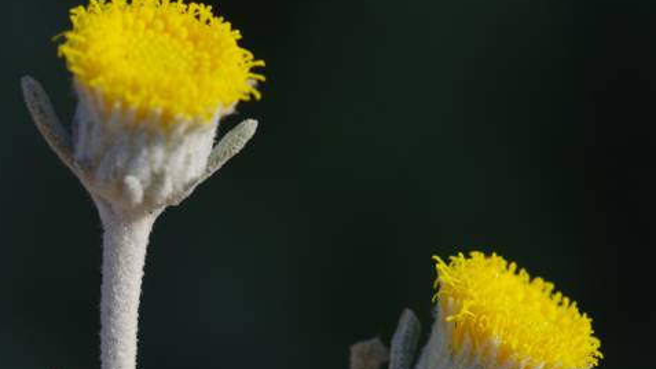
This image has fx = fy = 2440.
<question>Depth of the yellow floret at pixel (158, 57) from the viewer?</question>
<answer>0.142 m</answer>
